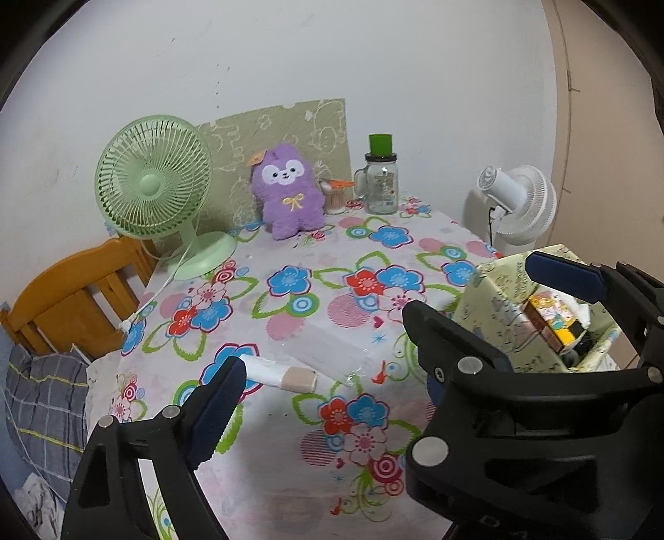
Input: quick q: the green desk fan at (x=154, y=187) under 10 cm from the cam?
Output: Nope
Input: At what distance from the camera does the spot at (x=502, y=163) appear in centimeters?
Output: 74.8
Input: Estimate the camera's range to the spot at (x=454, y=206). Measure in centimeters.
Output: 80.3
